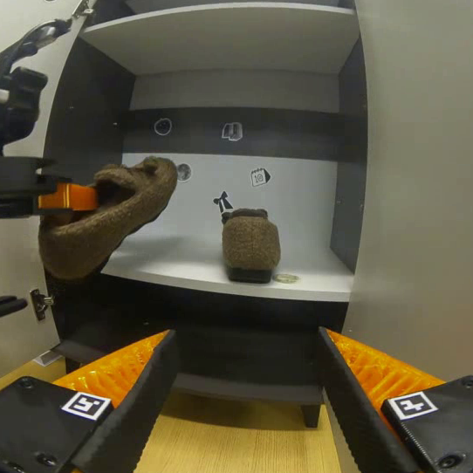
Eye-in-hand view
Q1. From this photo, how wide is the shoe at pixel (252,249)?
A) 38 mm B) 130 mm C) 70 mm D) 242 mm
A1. C

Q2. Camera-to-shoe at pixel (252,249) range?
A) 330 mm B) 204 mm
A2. A

